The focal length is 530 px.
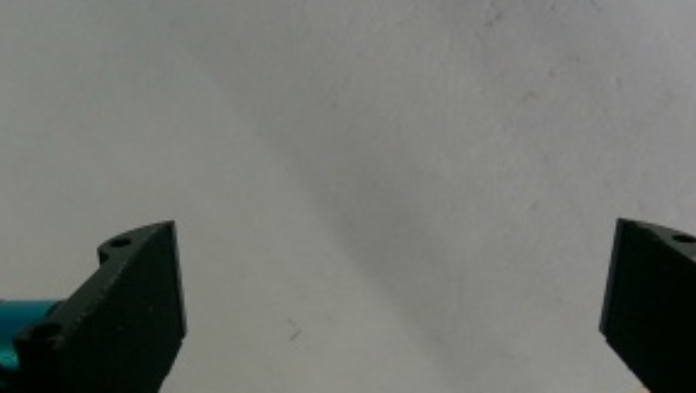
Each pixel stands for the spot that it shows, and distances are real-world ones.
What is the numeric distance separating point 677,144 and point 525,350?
0.296 feet

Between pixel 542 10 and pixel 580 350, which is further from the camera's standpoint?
pixel 580 350

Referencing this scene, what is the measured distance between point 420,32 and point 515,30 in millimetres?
31

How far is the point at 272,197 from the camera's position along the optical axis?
0.19 meters

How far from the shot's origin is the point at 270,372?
7.82 inches

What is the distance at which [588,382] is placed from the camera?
200mm

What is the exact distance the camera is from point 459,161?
184 mm

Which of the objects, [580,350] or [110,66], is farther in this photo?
[580,350]

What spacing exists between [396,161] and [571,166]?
0.06 meters

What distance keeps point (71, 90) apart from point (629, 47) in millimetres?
188

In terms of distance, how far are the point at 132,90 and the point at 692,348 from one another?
0.17 metres

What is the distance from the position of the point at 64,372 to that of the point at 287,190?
12.8 centimetres

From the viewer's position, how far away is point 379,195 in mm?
186

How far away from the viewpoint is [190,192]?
185mm

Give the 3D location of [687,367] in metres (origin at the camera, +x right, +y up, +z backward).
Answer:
(0.053, -0.027, -0.081)

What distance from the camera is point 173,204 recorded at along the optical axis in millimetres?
186

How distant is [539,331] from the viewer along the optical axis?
19.6 cm

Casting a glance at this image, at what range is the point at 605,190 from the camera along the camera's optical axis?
18.6cm

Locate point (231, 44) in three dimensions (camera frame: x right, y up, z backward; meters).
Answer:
(-0.039, 0.050, -0.176)

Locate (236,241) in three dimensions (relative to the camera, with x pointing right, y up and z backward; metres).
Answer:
(-0.040, -0.016, -0.189)
